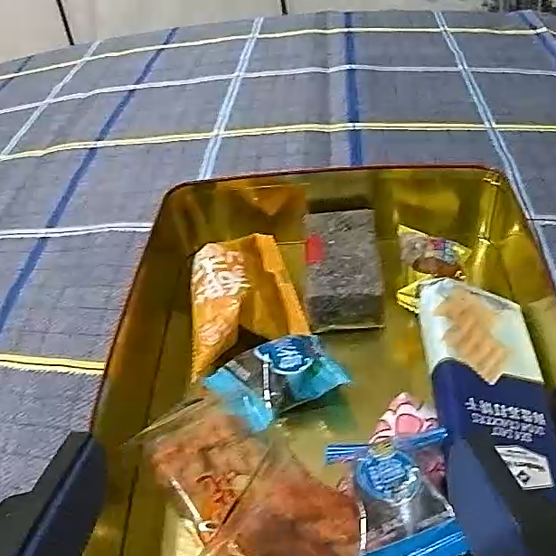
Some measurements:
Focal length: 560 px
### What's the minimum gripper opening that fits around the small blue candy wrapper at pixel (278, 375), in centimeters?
Best guess: 2.9 centimeters.

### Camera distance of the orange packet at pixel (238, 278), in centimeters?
Close to 24.6 centimeters.

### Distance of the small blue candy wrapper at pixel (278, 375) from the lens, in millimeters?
Around 224 millimeters.

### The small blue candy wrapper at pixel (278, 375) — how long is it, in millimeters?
Around 46 millimeters long.

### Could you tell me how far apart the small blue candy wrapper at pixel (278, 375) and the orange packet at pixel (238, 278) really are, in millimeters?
About 49 millimeters.

